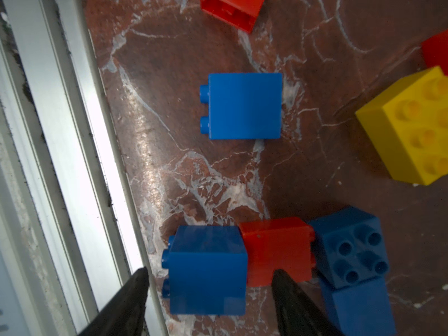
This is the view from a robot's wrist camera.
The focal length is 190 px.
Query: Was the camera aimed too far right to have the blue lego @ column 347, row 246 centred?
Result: no
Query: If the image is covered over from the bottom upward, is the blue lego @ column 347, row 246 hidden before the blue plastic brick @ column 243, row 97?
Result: yes
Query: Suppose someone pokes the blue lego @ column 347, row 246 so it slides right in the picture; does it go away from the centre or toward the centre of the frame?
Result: away from the centre
